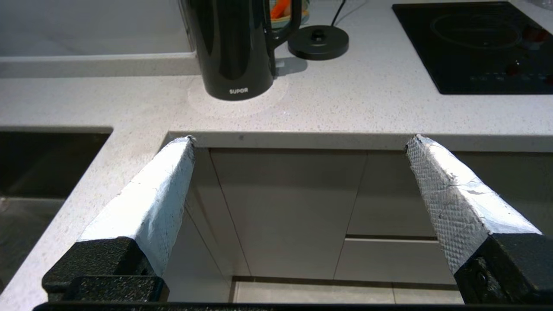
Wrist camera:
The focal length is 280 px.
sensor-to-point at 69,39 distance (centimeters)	52.1
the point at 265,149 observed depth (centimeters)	49.4
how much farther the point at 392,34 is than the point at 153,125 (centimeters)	15.9
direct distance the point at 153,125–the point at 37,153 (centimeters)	26.0
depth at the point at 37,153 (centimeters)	54.8
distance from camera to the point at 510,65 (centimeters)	53.7
